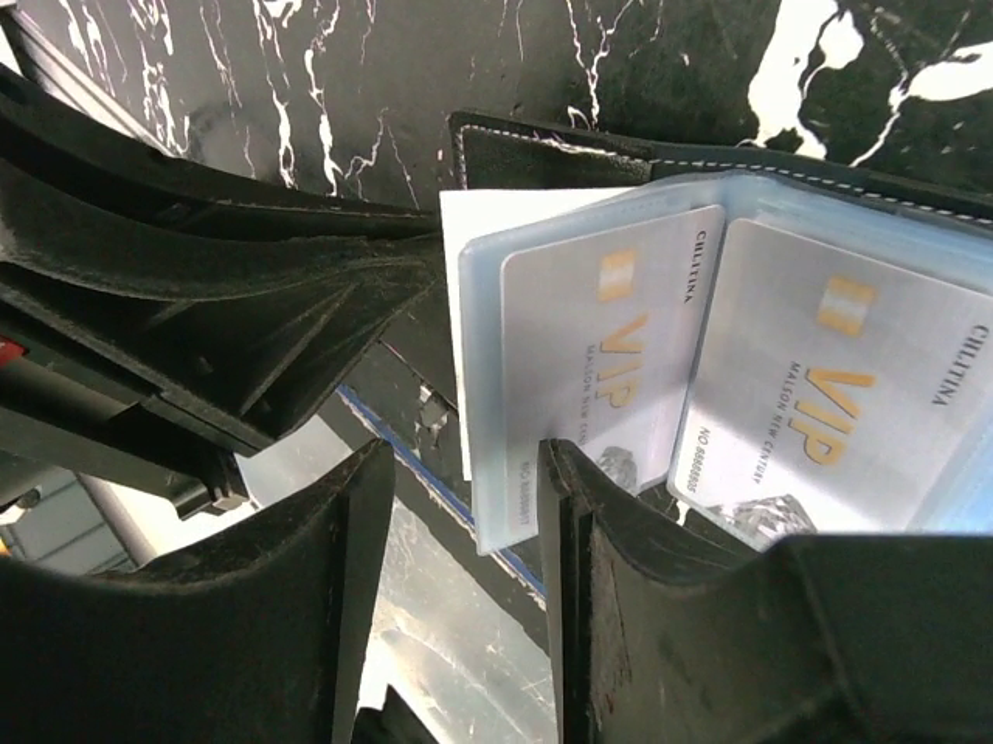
- If the gripper slid straight sideways into the silver VIP card located at <843, 383>, which side of the silver VIP card located at <843, 383>, as the camera sees it, would take the hit, right or left? Format: JSON
- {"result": "left"}
- Imagine arms parked at each side of the frame. Which arm, left or right, would need to stretch more to reach the silver VIP card located at <843, 383>? Format: JSON
- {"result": "left"}
- If each object's y is its pixel distance from the top edge of the image, which is farther from zero, the white card located at <481, 213> or the silver VIP card located at <843, 383>? Format: JSON
- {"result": "the silver VIP card"}
